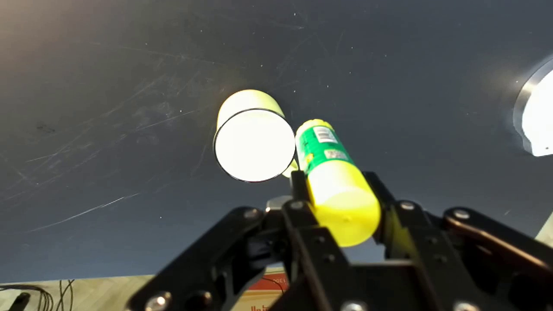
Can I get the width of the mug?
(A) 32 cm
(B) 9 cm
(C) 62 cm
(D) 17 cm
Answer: (B)
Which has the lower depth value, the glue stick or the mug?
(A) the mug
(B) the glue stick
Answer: (B)
